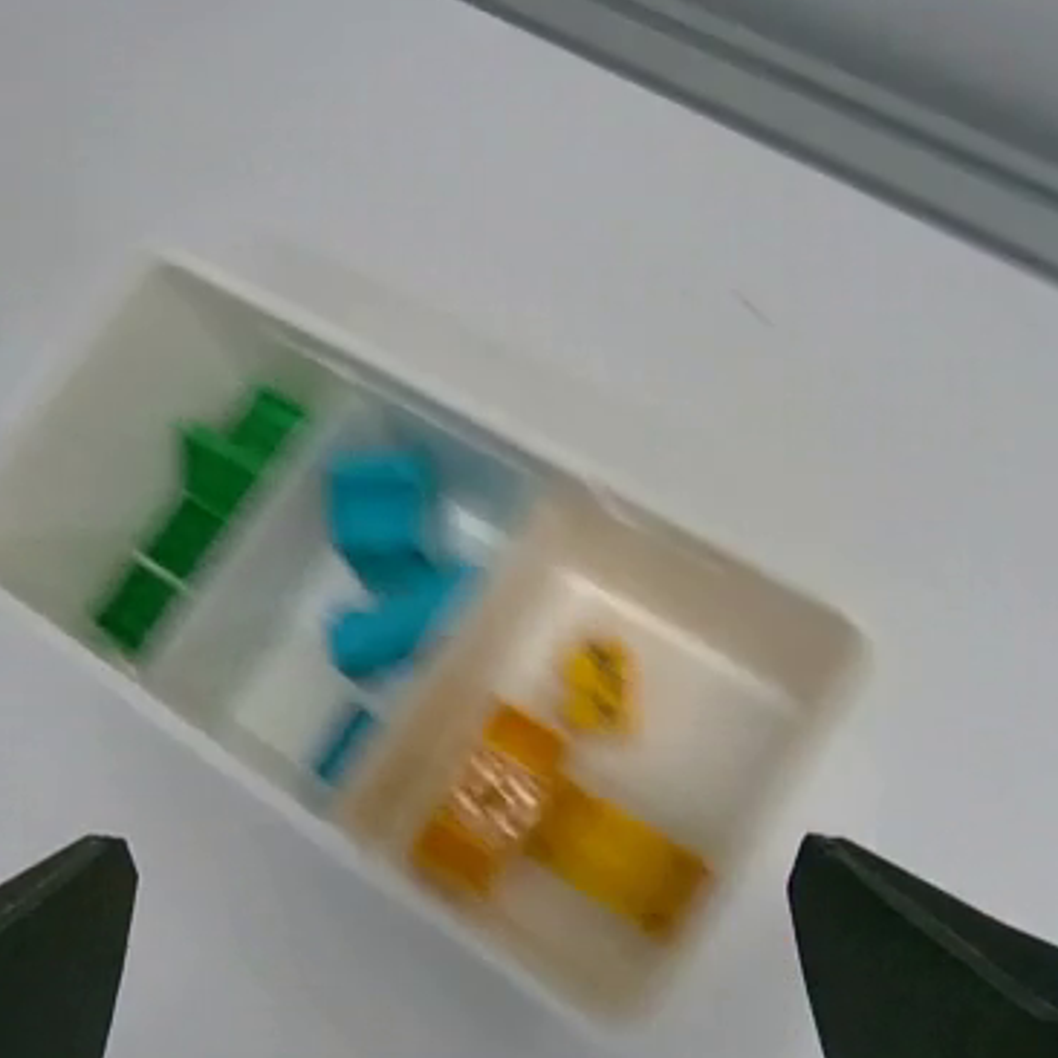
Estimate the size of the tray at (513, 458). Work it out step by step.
Actual size ~ 29.4 cm
Edges: (39, 408), (749, 836)
Size in pixels = sqrt((749 - 39)**2 + (836 - 408)**2) = 829 px
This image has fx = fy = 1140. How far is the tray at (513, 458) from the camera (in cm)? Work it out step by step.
Depth = focal length * actual size / size in pixels = 1140 * 29.4 / 829 = 40.4 cm
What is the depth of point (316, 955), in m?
0.42
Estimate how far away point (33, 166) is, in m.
0.55
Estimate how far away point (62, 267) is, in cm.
53.2
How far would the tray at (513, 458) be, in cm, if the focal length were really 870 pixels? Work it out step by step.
Depth = focal length * actual size / size in pixels = 870 * 29.4 / 829 = 30.9 cm
